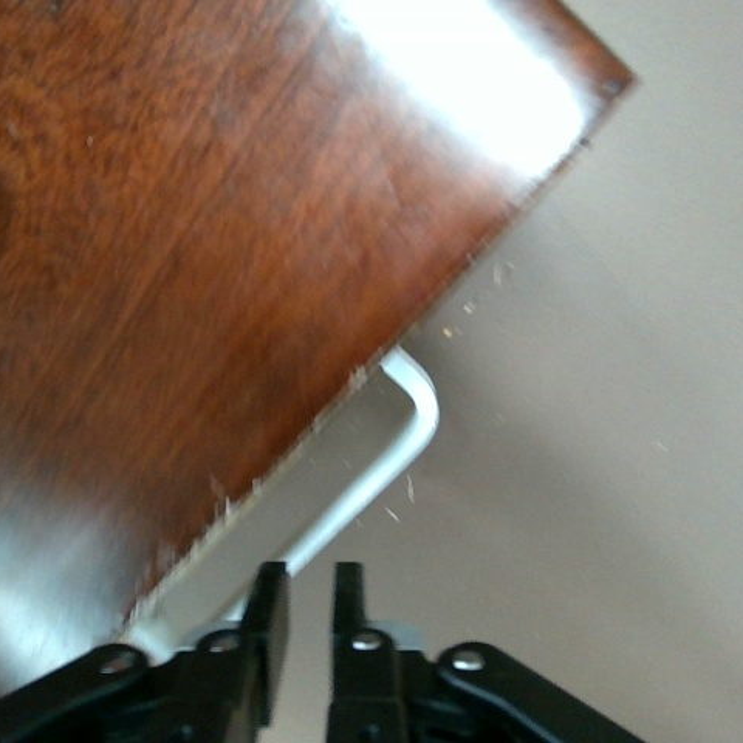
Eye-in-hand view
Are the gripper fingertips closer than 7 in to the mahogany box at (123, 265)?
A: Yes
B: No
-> A: Yes
